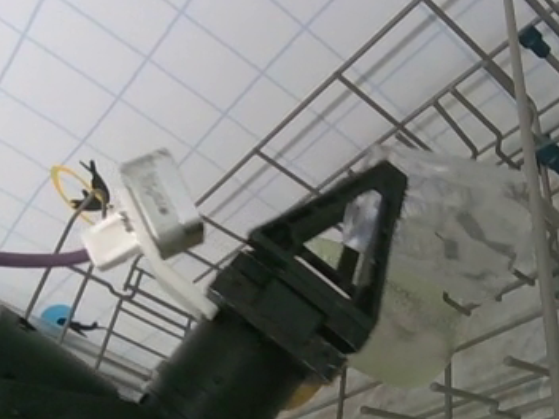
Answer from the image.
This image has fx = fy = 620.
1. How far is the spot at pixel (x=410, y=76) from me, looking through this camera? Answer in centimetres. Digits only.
53.0
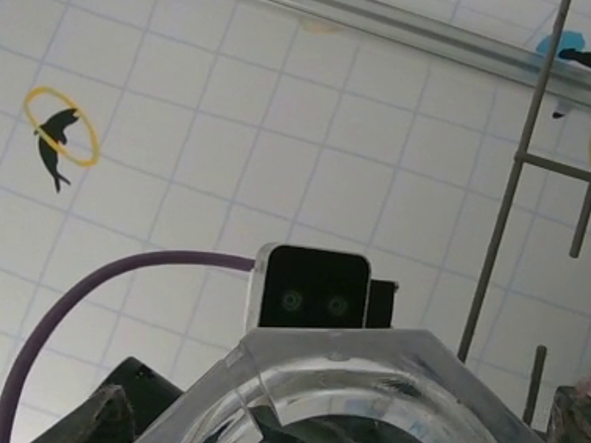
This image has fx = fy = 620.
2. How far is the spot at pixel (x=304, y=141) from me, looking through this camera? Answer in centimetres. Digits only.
70.0
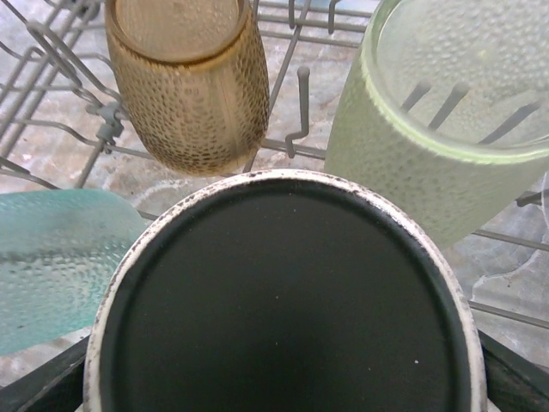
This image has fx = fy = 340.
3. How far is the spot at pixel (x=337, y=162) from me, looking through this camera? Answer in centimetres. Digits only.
12.4
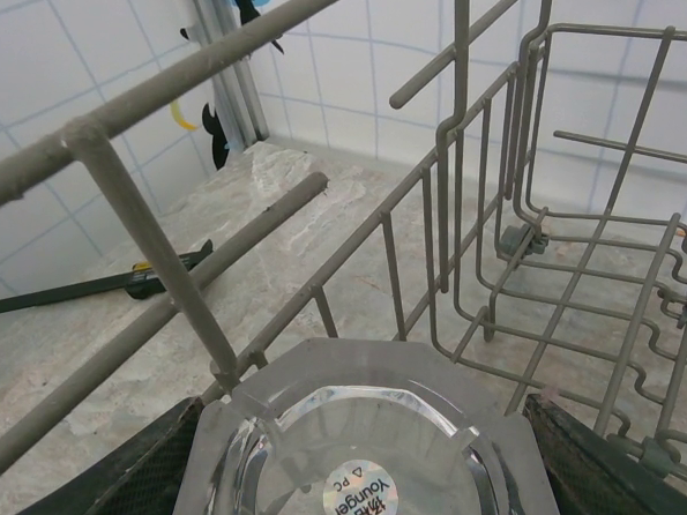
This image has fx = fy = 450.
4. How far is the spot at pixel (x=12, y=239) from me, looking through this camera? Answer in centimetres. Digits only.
42.7
